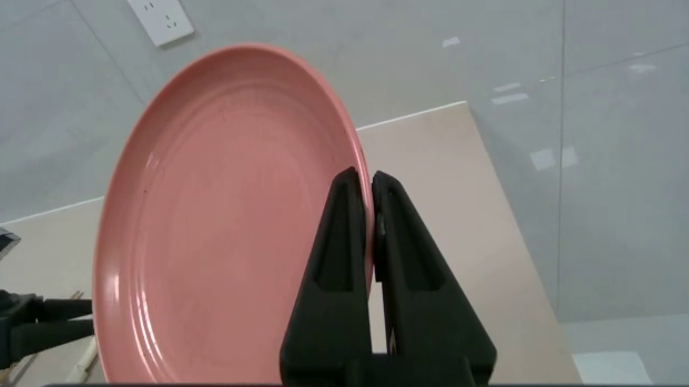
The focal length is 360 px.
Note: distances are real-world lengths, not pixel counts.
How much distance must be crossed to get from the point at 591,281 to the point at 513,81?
0.629 metres

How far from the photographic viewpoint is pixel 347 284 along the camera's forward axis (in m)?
0.080

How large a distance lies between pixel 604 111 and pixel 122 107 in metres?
0.951

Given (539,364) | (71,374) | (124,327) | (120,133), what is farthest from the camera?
(120,133)

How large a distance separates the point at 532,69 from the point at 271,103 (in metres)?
0.618

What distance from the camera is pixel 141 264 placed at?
0.185 meters

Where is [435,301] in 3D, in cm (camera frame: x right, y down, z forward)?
(1.9, 2.2, 7.5)

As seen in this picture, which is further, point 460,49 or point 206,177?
point 460,49

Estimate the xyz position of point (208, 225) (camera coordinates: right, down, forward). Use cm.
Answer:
(-6.6, 1.6, 17.2)

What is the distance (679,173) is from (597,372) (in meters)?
0.538

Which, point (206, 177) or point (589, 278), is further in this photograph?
point (589, 278)

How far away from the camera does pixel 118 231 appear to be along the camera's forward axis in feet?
0.613

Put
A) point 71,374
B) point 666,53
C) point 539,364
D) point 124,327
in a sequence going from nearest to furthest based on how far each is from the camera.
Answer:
1. point 124,327
2. point 539,364
3. point 71,374
4. point 666,53

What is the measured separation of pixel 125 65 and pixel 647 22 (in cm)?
90.0

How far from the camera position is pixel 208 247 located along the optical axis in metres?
0.170

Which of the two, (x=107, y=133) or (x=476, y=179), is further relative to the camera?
(x=107, y=133)

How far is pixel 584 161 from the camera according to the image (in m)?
0.739

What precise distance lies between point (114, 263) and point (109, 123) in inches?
28.77

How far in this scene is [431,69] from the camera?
63.9 cm

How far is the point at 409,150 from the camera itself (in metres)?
0.588

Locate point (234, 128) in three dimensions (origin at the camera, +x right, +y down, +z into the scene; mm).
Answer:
(-52, -30, 167)

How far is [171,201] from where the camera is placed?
0.605 ft

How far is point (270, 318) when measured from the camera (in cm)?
14.5
